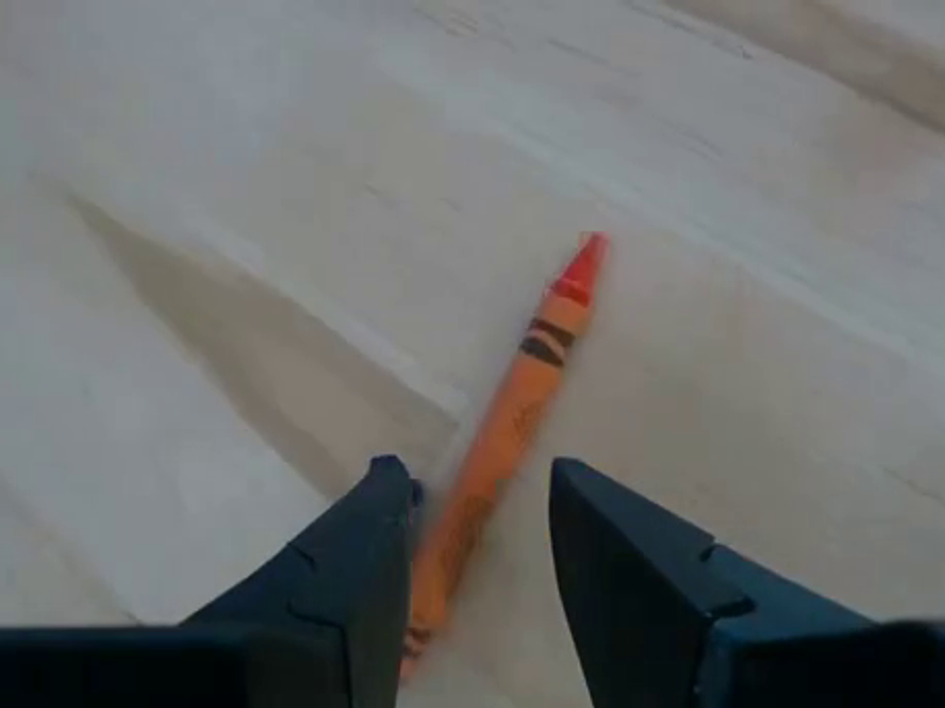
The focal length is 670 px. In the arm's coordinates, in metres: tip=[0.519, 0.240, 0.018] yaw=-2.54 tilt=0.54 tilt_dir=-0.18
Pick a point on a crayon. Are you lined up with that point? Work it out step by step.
Crayon: pixel (512, 403)
Going straight down, the gripper lands at: (517, 473)
Gap right in the picture ≈ -0.001 m
Gap up in the picture ≈ 0.013 m
Picture right, in the arm's axes = (cos(yaw), sin(yaw)) = (cos(-2.54), sin(-2.54)) = (-0.824, -0.566)
Picture up, in the arm's axes = (-sin(yaw), cos(yaw)) = (0.566, -0.824)
Move = gap right × picture right + gap up × picture up = -0.001 × (-0.824, -0.566) + 0.013 × (0.566, -0.824) = (0.008, -0.010) m
Target = tip + move = (0.519, 0.240) + (0.008, -0.010) = (0.527, 0.230) m
Length of the move = √(0.008² + (-0.010)²) = 0.013 m
Lined up (within 0.02 m)? 0.013 < 0.02, so yes
